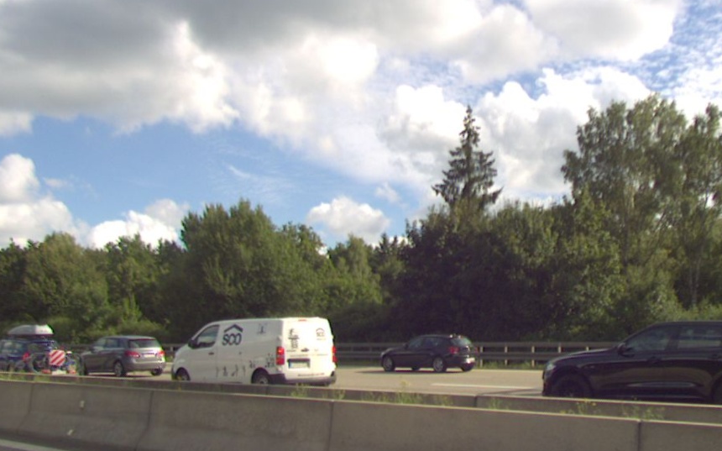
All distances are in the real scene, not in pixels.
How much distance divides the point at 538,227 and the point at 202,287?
1104 inches

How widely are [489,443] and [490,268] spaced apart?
33881mm

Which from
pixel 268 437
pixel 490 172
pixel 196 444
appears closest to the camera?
pixel 268 437

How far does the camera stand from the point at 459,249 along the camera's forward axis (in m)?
43.8

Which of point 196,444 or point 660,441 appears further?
point 196,444

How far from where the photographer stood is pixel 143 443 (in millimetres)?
10804

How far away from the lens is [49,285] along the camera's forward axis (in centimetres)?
8136

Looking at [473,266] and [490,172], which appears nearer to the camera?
[473,266]

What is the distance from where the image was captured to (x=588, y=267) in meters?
39.9

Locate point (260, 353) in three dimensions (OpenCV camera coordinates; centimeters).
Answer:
(-229, 288, 1941)

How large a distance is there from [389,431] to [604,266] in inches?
1337

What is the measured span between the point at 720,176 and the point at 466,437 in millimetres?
45706

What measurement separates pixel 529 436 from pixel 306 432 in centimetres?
285

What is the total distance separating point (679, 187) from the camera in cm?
4744

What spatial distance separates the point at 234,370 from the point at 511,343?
2283 cm

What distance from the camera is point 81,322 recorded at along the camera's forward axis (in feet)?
230

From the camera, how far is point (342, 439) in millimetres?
8327

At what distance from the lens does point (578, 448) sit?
6386mm

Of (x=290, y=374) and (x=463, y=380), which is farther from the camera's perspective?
(x=463, y=380)

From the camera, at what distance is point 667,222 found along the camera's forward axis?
5216cm

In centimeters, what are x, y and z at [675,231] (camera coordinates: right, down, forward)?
(2116, 32, 5514)

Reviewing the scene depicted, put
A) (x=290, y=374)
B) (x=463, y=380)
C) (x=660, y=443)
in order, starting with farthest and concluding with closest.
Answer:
(x=463, y=380) → (x=290, y=374) → (x=660, y=443)

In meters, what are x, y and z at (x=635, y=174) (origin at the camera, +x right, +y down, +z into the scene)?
(18.19, -3.27, 54.74)
